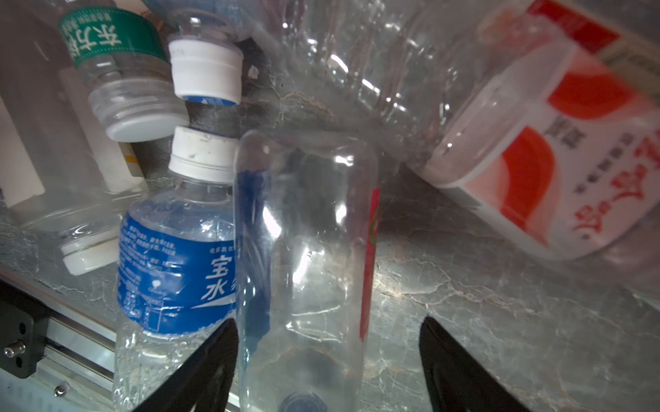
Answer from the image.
The distance between the camera and the spot at (67, 92) comes out to 15.6 centimeters.
Between the spot at (70, 232) and the spot at (146, 182), the object deeper in the scene is the spot at (146, 182).
The spot at (524, 329) lies at a distance from the spot at (555, 303) of about 2.4 centimeters.
